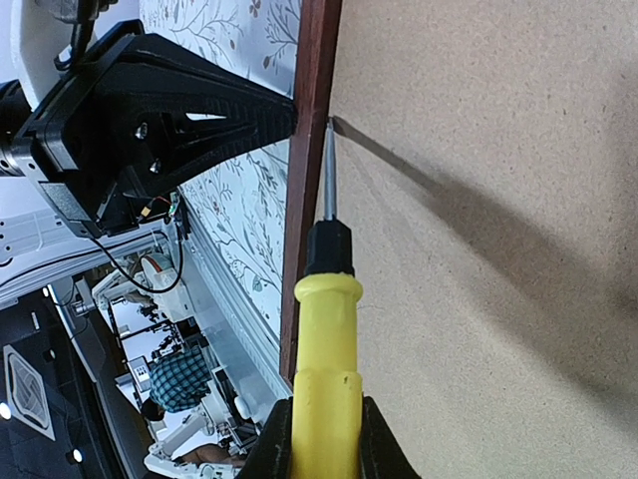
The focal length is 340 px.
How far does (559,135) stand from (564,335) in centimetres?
5.3

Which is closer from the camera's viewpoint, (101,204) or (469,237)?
(469,237)

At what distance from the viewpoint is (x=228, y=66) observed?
0.210 metres

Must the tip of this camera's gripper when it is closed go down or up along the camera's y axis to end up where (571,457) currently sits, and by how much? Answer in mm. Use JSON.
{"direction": "down", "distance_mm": 21}

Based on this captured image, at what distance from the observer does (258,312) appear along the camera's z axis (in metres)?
0.333

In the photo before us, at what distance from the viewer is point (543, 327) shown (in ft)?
0.260

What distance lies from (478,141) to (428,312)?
65 millimetres

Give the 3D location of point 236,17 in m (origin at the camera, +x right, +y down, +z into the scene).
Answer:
(-0.053, -0.139, 0.179)

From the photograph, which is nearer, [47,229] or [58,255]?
[47,229]

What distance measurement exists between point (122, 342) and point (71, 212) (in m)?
4.273

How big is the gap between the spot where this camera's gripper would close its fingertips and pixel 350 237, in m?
0.054

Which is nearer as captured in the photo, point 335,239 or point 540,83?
point 540,83

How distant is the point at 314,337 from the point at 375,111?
0.245 ft

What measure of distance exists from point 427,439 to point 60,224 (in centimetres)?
52.3

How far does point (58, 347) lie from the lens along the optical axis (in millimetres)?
3868

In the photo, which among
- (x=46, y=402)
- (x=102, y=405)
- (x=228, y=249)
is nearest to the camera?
(x=228, y=249)

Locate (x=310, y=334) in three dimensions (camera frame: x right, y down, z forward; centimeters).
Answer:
(-0.3, 2.4, 8.3)

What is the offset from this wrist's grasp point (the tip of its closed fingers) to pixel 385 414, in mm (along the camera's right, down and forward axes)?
(35, 47, 78)

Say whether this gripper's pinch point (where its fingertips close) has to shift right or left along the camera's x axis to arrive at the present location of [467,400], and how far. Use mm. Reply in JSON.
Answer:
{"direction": "right", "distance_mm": 56}

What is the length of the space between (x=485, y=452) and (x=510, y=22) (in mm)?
151

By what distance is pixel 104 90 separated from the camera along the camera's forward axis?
0.332 ft

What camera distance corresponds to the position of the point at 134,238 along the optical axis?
0.799 metres

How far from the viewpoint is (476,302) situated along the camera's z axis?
0.099 metres

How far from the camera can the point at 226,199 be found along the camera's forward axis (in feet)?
0.975

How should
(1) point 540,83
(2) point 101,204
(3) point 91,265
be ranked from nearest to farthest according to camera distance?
(1) point 540,83 → (2) point 101,204 → (3) point 91,265

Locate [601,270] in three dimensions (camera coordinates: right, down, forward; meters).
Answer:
(0.067, 0.008, 0.062)

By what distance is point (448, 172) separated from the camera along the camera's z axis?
0.093 meters
